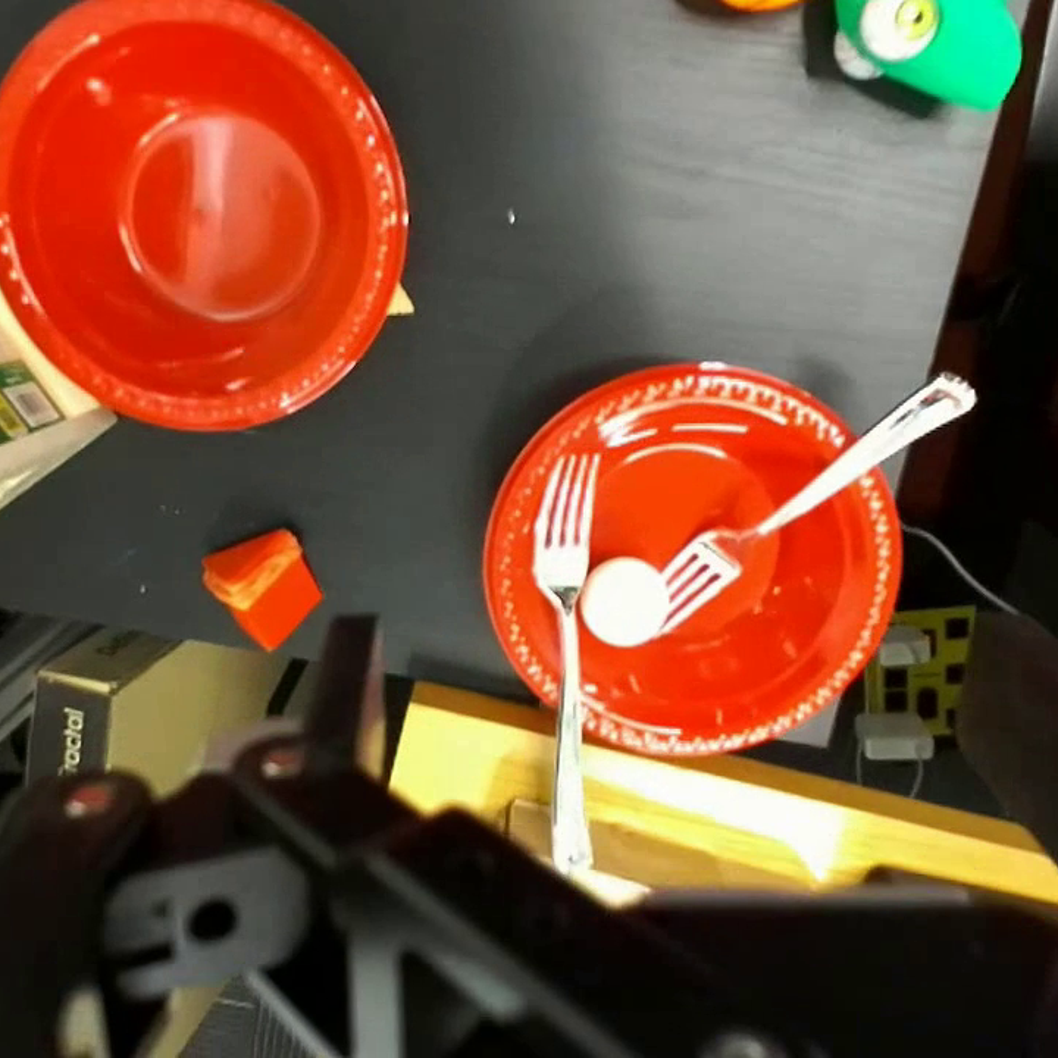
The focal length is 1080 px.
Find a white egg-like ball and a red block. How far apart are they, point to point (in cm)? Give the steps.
White egg-like ball: at (625, 603), depth ≈ 49.4 cm
Red block: at (262, 589), depth ≈ 48.7 cm
Difference in the image plane ≈ 16.5 cm
Depth difference = 49.4 − 48.7 = 0.7 cm
Distance = √(difference in the image plane² + depth difference²) = √(16.5² + 0.7²) = 16.5 cm
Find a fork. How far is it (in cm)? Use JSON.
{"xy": [566, 565], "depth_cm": 46.7}
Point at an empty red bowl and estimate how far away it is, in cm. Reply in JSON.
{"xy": [206, 204], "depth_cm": 48.1}
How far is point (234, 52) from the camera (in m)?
0.43
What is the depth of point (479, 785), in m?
0.53
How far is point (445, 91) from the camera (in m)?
0.47
